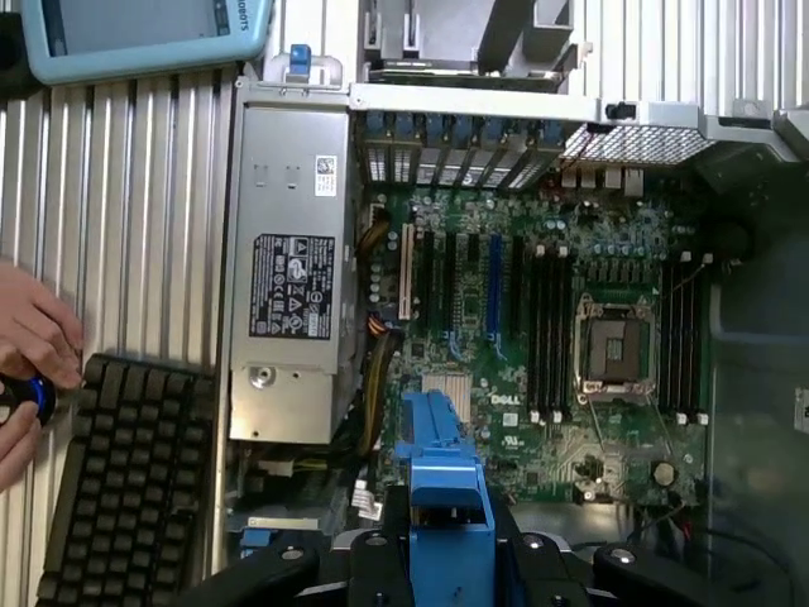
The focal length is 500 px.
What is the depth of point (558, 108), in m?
0.314
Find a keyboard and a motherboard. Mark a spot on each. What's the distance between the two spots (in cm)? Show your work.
Keyboard: at (127, 482), depth ≈ 43.9 cm
Motherboard: at (556, 318), depth ≈ 46.1 cm
Difference in the image plane ≈ 41.5 cm
Depth difference = 46.1 - 43.9 = 2.2 cm
Total distance = √(difference in the image plane² + depth difference²) = √(41.5² + 2.2²) = 41.6 cm
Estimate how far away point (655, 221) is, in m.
0.468
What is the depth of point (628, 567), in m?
0.091
